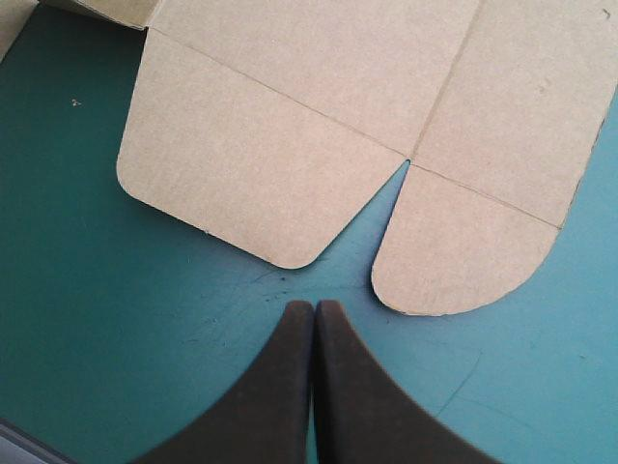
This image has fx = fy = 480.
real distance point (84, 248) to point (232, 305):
4 inches
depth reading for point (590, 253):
11 inches
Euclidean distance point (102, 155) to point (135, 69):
2 inches
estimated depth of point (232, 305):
11 inches
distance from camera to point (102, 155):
12 inches
